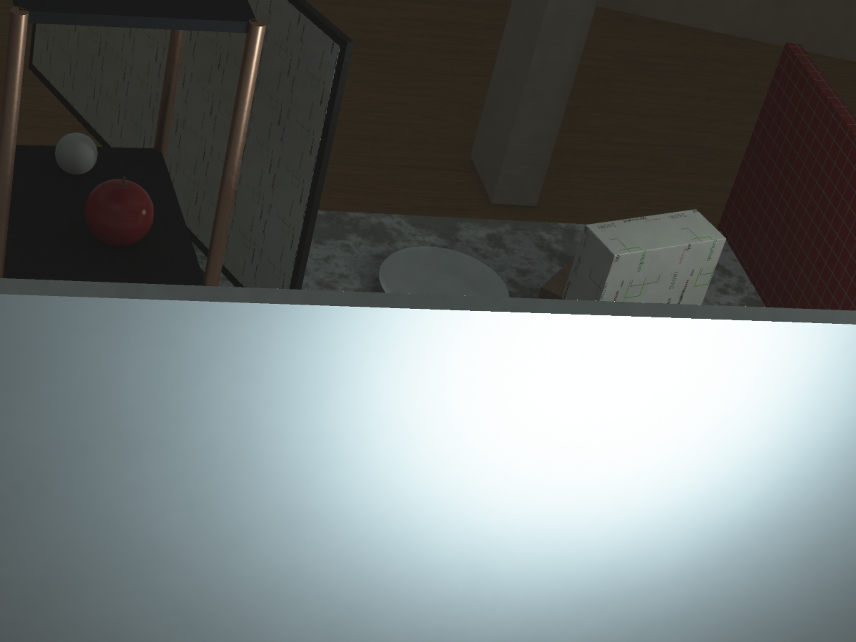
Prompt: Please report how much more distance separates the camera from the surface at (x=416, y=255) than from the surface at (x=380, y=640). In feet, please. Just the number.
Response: 1.9

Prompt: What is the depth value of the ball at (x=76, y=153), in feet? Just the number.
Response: 5.7

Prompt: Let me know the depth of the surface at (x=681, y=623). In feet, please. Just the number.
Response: 5.8

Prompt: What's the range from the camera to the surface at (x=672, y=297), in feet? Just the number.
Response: 6.9

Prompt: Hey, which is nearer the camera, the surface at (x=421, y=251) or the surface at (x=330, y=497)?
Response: surface at (x=330, y=497)

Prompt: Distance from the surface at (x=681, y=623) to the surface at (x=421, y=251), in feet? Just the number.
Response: 2.2

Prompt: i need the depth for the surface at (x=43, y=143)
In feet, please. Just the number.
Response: 11.8

